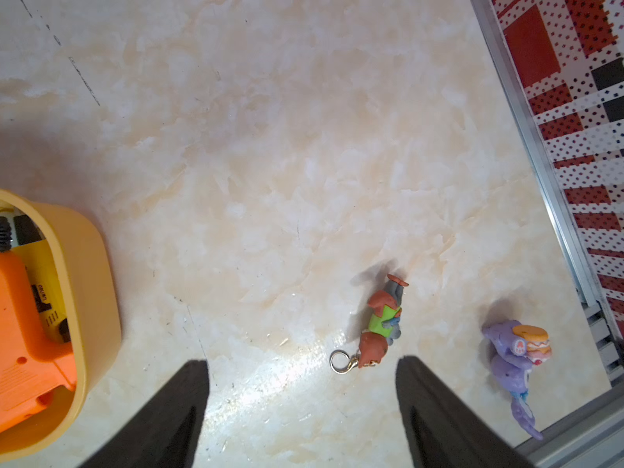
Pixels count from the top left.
How far must I translate sideways so my jaws align with the orange gun?
A. right: 183 millimeters
B. left: 183 millimeters

B.

If the gripper moves 90 millimeters in the direction it points, is it still short of the orange gun, or not?
A. Yes
B. No

B.

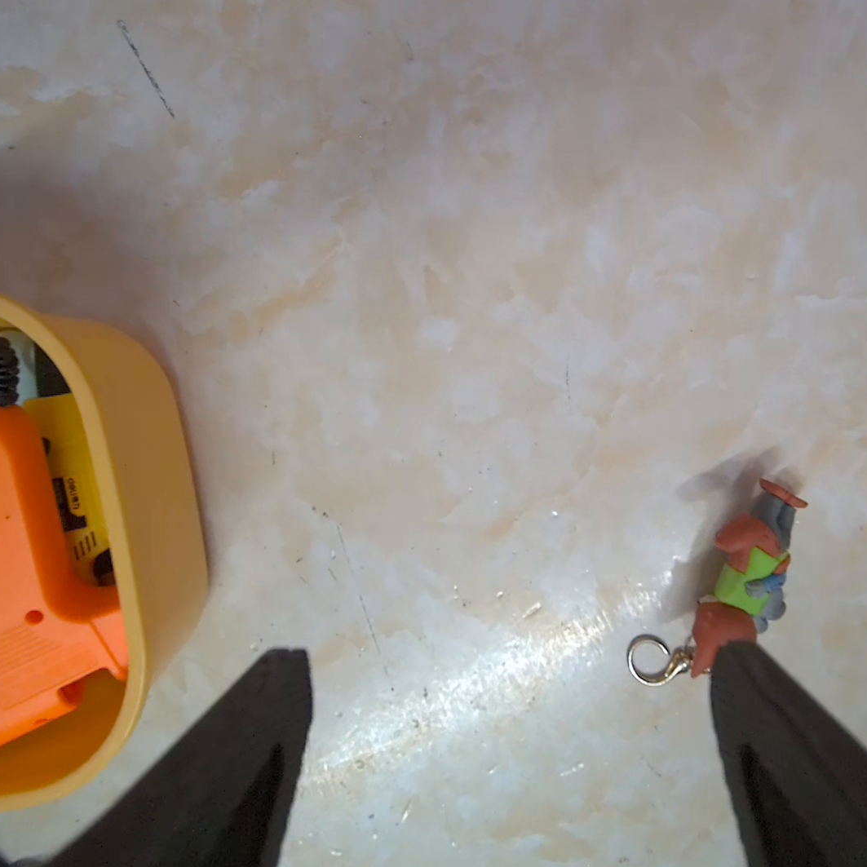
How far must I translate sideways so my jaws align with the orange gun?
A. right: 161 millimeters
B. left: 161 millimeters

B.

If the gripper moves 30 millimeters in the direction it points, is it still short of the orange gun, or not?
A. Yes
B. No

A.

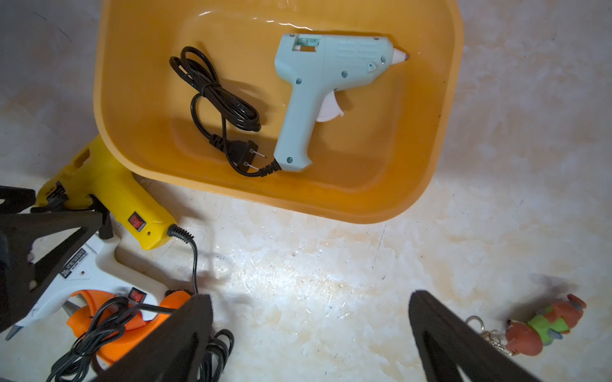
How far must I translate sideways so my jaws align with the pale teal glue gun at (324,64)? (in mm)

right: 12 millimeters

If the gripper moves 300 millimeters in the direction it points, is it still short of the pale teal glue gun at (324,64), or not?
A. Yes
B. No

B.

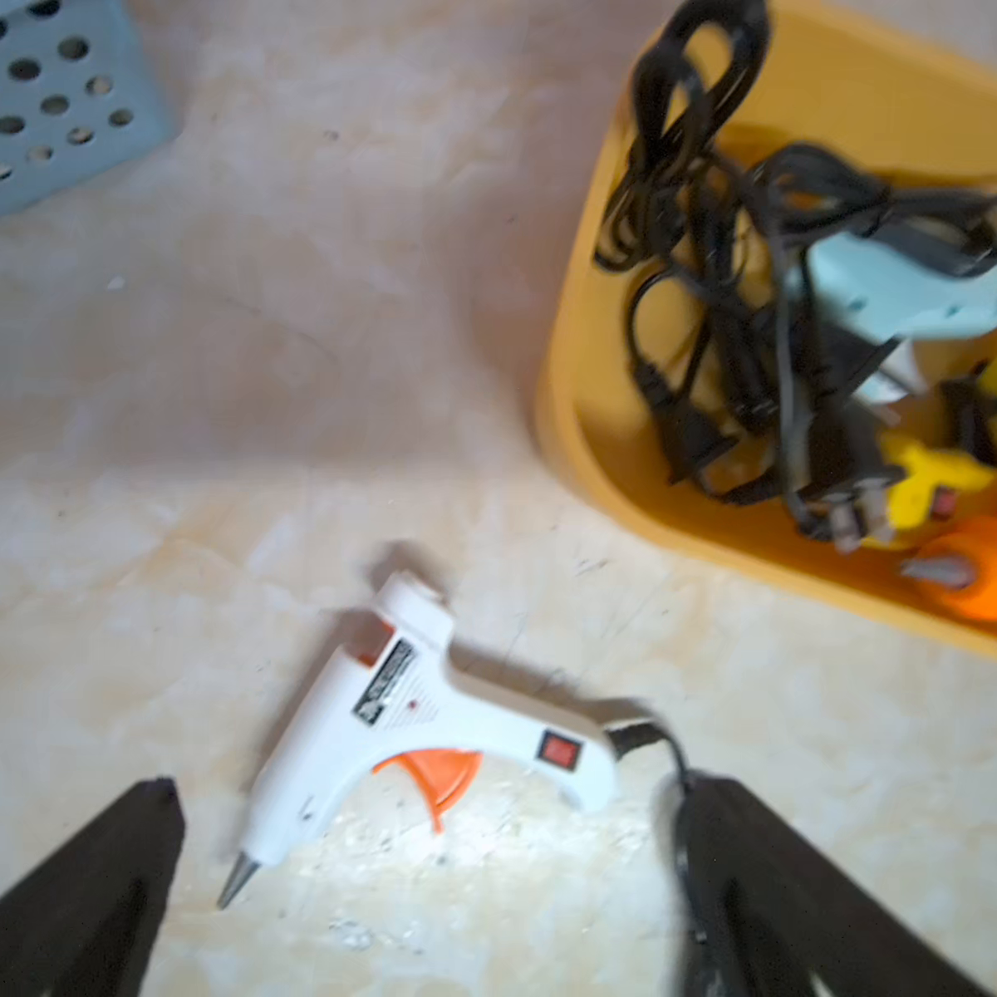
How far must I translate sideways so my jaws align with the curved orange trigger? (in mm)

right: 4 millimeters

If the gripper moves 40 millimeters in the direction it points, is it still short of the curved orange trigger, or not?
A. Yes
B. No

A.

